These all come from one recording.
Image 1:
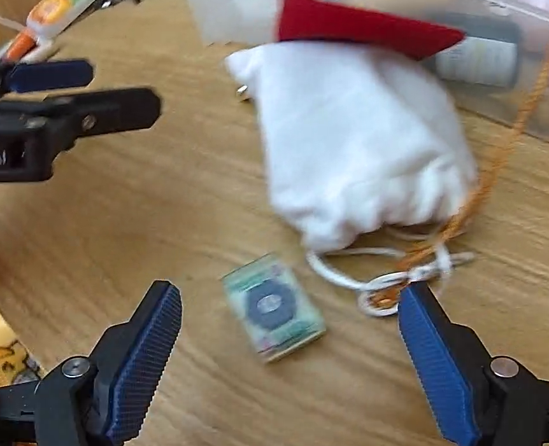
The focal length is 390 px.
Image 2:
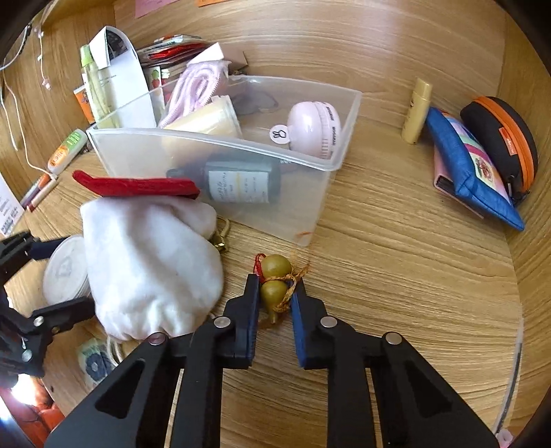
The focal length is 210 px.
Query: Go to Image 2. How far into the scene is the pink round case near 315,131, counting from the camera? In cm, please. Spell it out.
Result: fifteen centimetres
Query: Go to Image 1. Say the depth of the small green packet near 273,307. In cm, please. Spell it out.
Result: fourteen centimetres
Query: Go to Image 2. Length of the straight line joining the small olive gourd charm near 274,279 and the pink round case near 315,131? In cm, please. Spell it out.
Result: twelve centimetres
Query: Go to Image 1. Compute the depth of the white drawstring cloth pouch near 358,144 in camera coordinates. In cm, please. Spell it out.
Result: fourteen centimetres
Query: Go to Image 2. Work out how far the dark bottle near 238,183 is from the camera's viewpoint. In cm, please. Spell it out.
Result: twelve centimetres
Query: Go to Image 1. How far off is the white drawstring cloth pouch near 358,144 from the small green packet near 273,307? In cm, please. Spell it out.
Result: seven centimetres
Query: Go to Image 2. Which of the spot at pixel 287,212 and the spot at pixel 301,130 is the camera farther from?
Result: the spot at pixel 301,130
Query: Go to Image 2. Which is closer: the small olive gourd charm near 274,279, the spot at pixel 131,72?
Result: the small olive gourd charm near 274,279
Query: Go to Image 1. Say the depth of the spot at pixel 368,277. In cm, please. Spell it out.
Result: fifteen centimetres
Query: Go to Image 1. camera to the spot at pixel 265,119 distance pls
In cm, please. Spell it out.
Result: sixteen centimetres
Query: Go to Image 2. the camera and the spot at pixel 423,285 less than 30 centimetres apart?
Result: yes
